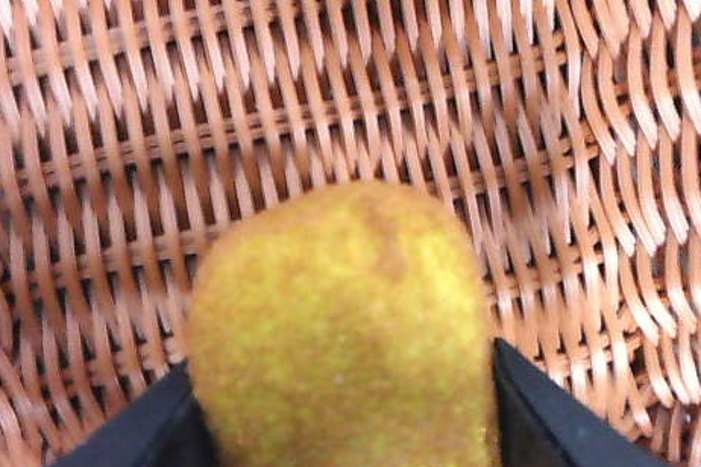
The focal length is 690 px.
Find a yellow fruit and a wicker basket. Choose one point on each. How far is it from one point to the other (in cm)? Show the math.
Yellow fruit: pixel (339, 328), depth ≈ 9.7 cm
Wicker basket: pixel (126, 44), depth ≈ 14.2 cm
Difference across the image ≈ 6.7 cm
Depth difference = 14.2 - 9.7 = 4.5 cm
Total distance = √(difference across the image² + depth difference²) = √(6.7² + 4.5²) = 8.1 cm
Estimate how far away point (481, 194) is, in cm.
15.3
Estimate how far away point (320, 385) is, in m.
0.097
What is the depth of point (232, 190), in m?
0.146
